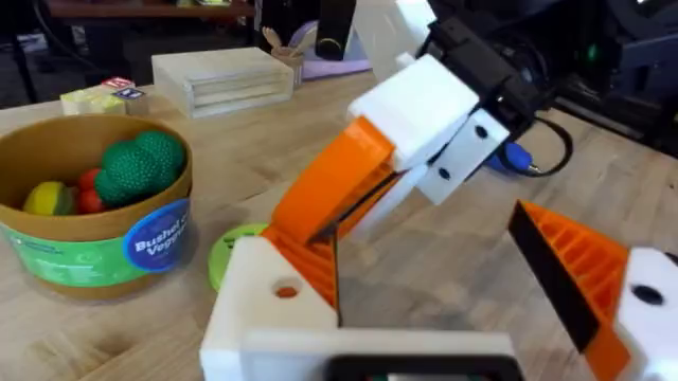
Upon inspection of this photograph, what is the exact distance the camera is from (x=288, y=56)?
67.1cm

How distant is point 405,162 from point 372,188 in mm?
19

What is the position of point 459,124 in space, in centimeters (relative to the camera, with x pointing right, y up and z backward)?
(5.7, 3.2, -17.8)

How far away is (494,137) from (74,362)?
303mm

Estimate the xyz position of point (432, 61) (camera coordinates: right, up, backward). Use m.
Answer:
(0.045, 0.062, -0.179)

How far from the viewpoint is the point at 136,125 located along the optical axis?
340mm

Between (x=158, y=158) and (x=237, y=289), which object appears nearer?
(x=237, y=289)

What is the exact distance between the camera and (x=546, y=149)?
26.76 inches

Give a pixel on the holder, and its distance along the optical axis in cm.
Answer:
(90, 249), 25.6 cm

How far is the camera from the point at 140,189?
287mm

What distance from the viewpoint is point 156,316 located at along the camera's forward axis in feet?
0.989

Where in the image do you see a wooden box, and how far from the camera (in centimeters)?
(221, 78), 57.2 centimeters

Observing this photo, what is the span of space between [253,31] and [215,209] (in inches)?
102.23

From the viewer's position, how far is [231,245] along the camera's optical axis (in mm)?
348

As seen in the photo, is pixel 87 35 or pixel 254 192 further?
pixel 87 35

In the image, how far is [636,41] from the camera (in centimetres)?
21.1

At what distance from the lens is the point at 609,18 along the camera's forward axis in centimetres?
21.5

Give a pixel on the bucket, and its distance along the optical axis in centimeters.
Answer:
[95,229], 24.7 centimeters

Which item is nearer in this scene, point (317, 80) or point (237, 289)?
point (237, 289)

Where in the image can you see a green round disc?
[226,250]

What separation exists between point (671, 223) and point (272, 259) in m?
0.665
